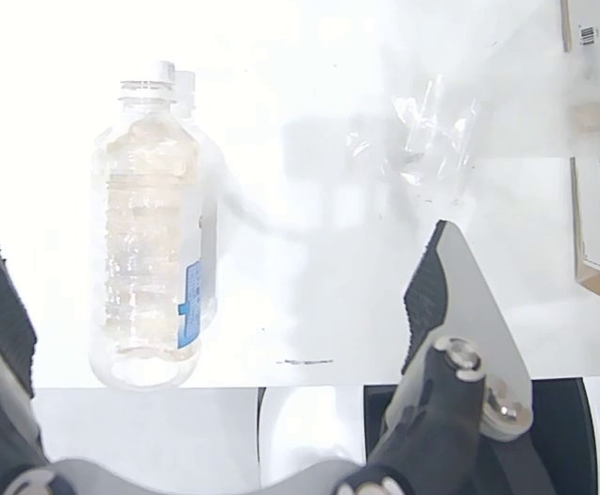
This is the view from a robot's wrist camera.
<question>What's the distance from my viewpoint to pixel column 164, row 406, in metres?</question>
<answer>I'd estimate 1.006 m.</answer>
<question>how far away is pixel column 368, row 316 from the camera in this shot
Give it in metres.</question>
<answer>0.313 m or so.</answer>
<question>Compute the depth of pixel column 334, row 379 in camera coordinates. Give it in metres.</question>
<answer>Around 0.323 m.</answer>
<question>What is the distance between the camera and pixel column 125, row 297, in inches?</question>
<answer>The camera is 8.5 in from pixel column 125, row 297.</answer>
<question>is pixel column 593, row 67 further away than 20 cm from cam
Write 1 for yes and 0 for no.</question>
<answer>1</answer>
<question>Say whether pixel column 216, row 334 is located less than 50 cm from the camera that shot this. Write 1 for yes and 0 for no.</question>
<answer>1</answer>
